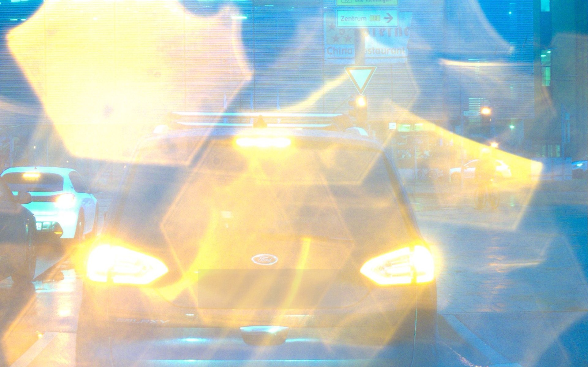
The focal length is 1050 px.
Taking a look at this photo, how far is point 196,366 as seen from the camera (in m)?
4.63

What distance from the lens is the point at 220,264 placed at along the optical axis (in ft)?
15.5

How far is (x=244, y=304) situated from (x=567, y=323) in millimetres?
5837

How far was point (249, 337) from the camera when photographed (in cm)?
466

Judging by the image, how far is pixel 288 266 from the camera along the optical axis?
471 centimetres

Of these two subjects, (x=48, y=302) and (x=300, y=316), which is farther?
(x=48, y=302)

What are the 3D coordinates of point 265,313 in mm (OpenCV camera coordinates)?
(-118, 592, 4666)

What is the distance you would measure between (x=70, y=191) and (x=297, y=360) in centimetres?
1380

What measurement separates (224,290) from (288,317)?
1.03 feet

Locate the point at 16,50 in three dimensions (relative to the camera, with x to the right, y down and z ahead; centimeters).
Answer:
(-683, -320, 2596)

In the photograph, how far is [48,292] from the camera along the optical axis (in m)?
17.6

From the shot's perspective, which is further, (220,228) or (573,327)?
(573,327)

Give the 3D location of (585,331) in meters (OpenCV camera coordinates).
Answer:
(2.63, 1.36, 9.42)

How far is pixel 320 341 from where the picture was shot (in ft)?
15.3

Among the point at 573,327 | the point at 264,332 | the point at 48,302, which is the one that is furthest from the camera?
the point at 48,302

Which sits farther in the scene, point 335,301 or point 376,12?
point 376,12

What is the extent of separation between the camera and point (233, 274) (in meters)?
4.69

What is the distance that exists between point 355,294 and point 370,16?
22923 mm

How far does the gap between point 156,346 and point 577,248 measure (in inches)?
499

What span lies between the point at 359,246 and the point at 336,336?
416 mm

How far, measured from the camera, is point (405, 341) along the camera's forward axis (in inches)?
186

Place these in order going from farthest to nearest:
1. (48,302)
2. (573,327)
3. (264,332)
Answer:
1. (48,302)
2. (573,327)
3. (264,332)

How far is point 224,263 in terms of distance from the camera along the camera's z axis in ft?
15.5
